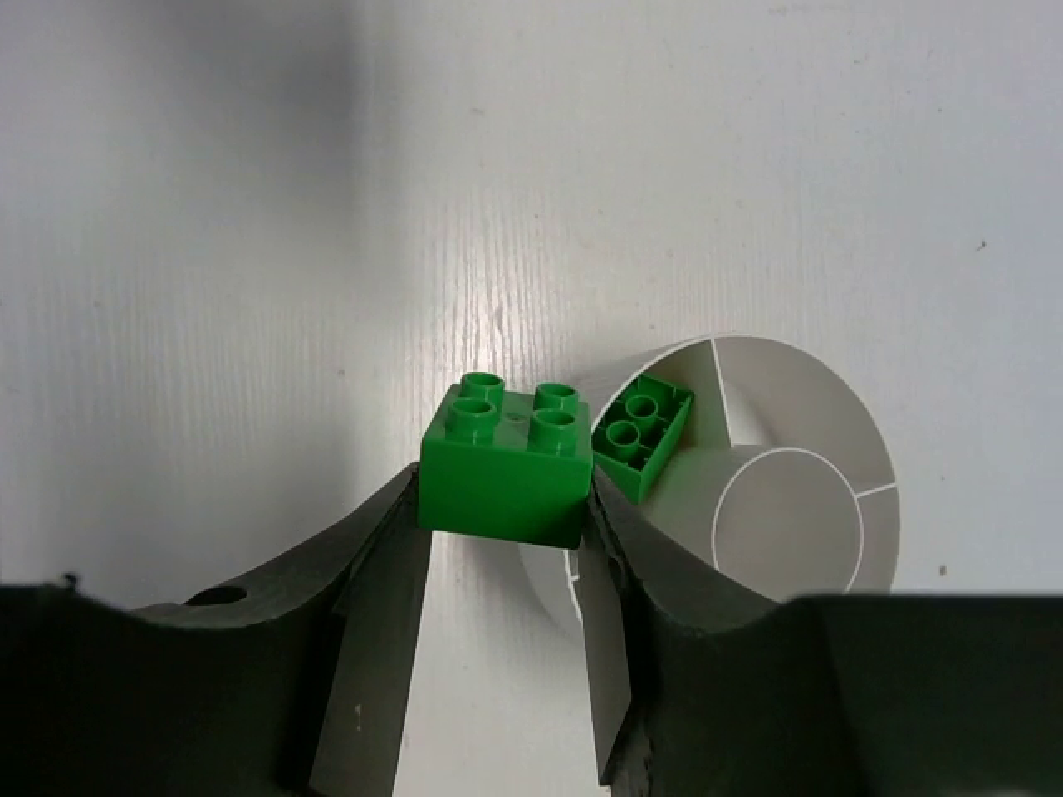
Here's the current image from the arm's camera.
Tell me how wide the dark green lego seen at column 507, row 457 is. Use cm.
3 cm
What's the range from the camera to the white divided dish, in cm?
26 cm
